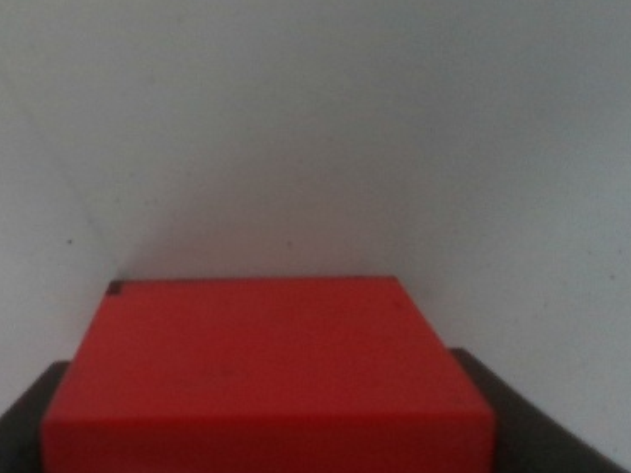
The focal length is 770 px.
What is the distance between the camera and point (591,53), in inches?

Point (591,53) sits about 5.3 inches away.

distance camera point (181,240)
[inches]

Close to 5.2 inches.

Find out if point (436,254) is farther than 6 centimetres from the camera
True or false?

true

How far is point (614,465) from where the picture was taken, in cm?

Roughly 8.7 centimetres from the viewpoint.

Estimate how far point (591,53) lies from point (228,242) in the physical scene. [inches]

Straight line: 2.7 inches.

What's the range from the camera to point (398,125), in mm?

About 133 millimetres.

